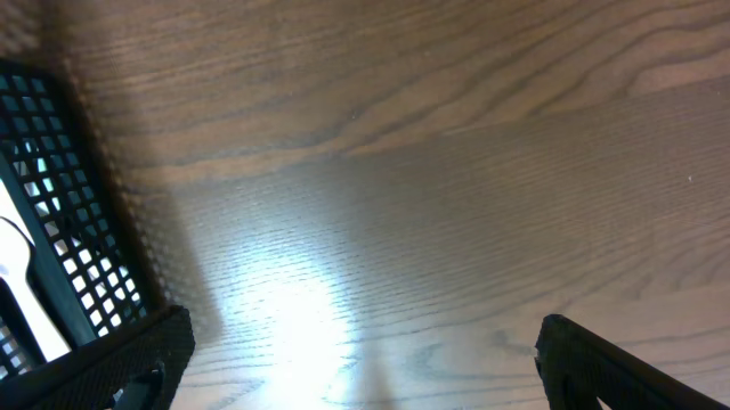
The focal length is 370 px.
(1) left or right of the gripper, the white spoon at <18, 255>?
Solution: Left
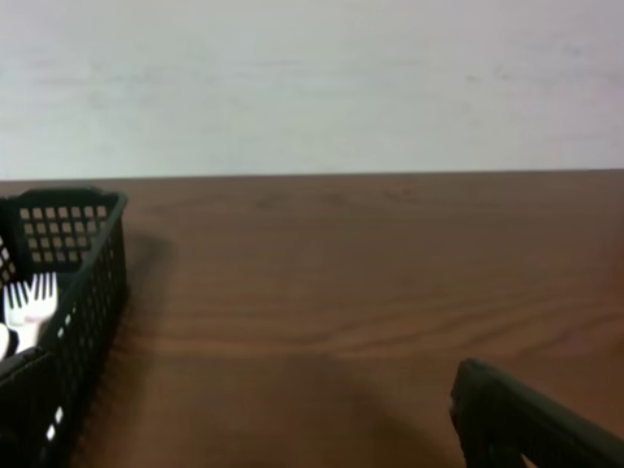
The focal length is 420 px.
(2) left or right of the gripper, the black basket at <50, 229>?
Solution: Left
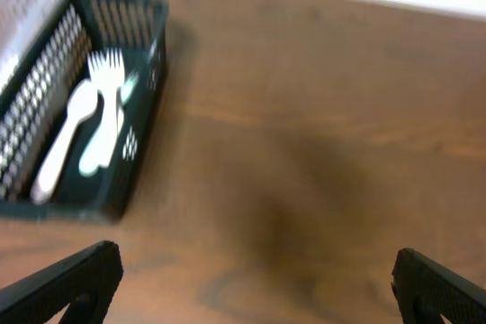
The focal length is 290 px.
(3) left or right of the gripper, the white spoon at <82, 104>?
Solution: Left
